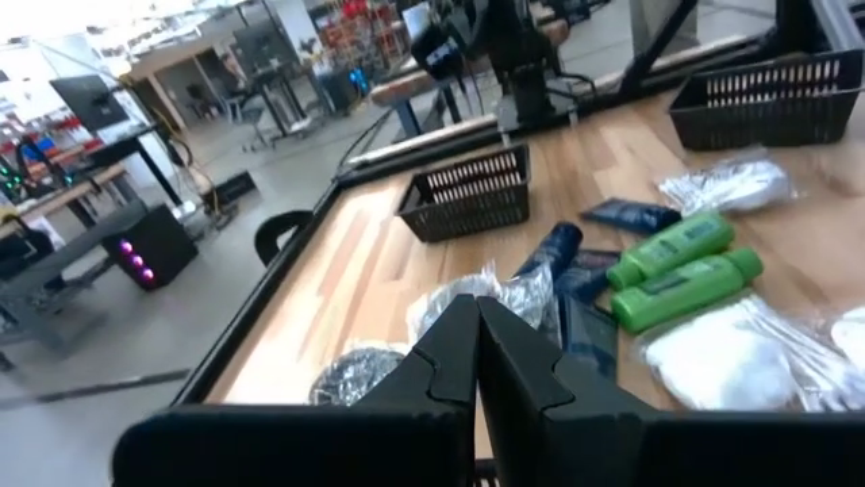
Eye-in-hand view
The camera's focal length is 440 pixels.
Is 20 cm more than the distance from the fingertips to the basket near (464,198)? No.
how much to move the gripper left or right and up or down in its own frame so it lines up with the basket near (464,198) Right: 1.9 cm / down: 5.4 cm.
